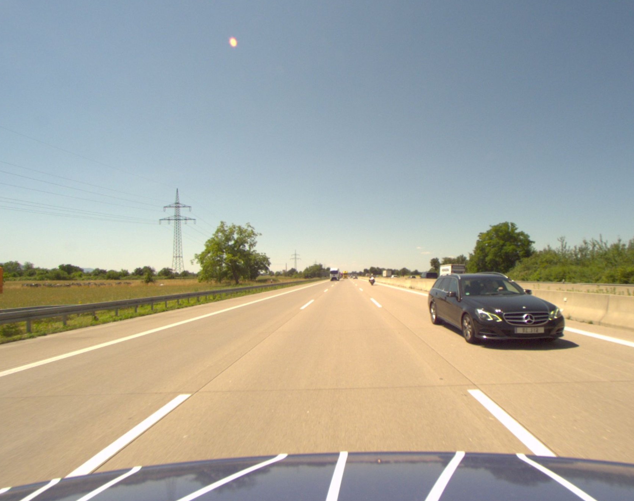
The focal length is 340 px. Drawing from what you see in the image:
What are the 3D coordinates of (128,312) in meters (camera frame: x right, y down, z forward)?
(-9.35, 3.16, 17.89)

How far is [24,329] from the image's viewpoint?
1123 centimetres

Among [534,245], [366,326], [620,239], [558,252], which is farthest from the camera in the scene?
[534,245]

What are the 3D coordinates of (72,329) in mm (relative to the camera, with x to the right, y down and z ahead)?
(-8283, 2742, 12282)

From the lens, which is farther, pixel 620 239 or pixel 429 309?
pixel 620 239

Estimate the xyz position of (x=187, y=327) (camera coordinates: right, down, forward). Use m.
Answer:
(-4.49, 2.72, 12.29)

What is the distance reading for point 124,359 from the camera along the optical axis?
7.63m

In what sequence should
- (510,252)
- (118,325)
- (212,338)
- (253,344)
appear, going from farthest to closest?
(510,252) > (118,325) > (212,338) > (253,344)

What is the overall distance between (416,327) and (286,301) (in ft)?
42.8

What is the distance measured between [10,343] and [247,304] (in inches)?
470

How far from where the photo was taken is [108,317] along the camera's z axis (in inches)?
606

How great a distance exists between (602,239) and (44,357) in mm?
56909

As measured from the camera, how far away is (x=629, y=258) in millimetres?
39475

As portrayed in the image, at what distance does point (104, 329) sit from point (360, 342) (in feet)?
31.4

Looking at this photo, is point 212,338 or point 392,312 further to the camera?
point 392,312

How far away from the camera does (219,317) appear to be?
14.6 meters

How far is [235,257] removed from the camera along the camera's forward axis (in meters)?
59.8

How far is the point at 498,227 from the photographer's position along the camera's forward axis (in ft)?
234

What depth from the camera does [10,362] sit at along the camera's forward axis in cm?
783

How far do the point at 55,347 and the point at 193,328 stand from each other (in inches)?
142

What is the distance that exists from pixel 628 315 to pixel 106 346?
13154 millimetres

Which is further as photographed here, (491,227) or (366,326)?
(491,227)

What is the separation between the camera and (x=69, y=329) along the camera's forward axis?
1217 centimetres
